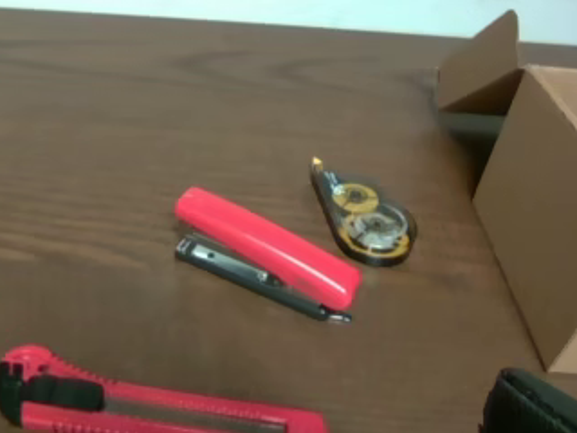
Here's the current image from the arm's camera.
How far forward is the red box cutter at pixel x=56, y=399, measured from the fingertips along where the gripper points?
The remaining forward travel before the fingers are even with the red box cutter at pixel x=56, y=399 is 11.2 centimetres.

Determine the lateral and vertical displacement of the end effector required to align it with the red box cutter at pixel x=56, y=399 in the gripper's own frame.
The in-plane displacement from the gripper axis to the red box cutter at pixel x=56, y=399 amounts to 6.5 centimetres left and 11.4 centimetres down.

